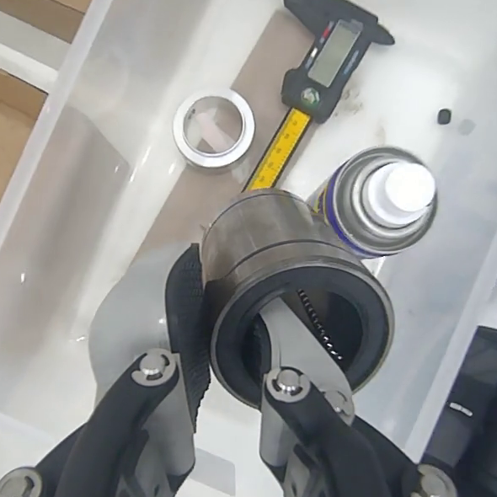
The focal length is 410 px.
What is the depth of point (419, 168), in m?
0.14
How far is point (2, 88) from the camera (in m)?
0.23
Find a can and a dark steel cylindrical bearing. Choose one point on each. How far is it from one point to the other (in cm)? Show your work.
Can: pixel (377, 203), depth ≈ 14.8 cm
Dark steel cylindrical bearing: pixel (265, 249), depth ≈ 12.2 cm
Gap in the image plane ≈ 4.8 cm
Depth gap = 14.8 - 12.2 = 2.6 cm
Distance = √(gap in the image plane² + depth gap²) = √(4.8² + 2.6²) = 5.5 cm
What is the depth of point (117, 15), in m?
0.17
